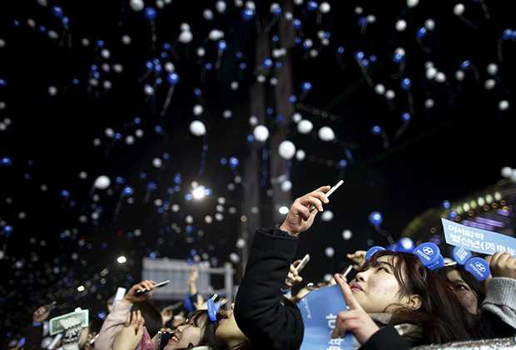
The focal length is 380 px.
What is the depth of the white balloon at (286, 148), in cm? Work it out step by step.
Edge pixels: (287, 140), (287, 159)
Actual span ≈ 20.4 cm
Span in the image = 159 - 140 = 19 px
Distance from the camera = focal length * actual span / span in the image = 380 * 20.4 / 19 = 408.0 cm
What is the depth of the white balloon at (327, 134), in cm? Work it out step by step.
Edge pixels: (318, 134), (334, 134)
Actual span ≈ 18.1 cm
Span in the image = 334 - 318 = 16 px
Distance from the camera = focal length * actual span / span in the image = 380 * 18.1 / 16 = 429.9 cm
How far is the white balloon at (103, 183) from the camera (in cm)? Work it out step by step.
Edge pixels: (94, 182), (110, 182)
Actual span ≈ 16.9 cm
Span in the image = 110 - 94 = 16 px
Distance from the camera = focal length * actual span / span in the image = 380 * 16.9 / 16 = 401.4 cm
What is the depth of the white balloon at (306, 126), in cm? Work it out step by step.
Edge pixels: (297, 126), (313, 126)
Actual span ≈ 18.2 cm
Span in the image = 313 - 297 = 16 px
Distance from the camera = focal length * actual span / span in the image = 380 * 18.2 / 16 = 432.2 cm
